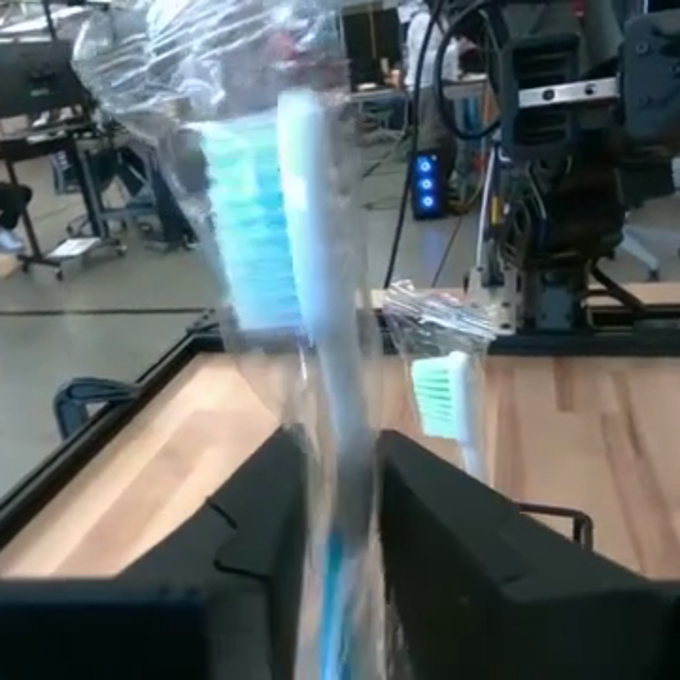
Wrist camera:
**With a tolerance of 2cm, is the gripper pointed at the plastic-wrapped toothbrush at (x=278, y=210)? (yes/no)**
no

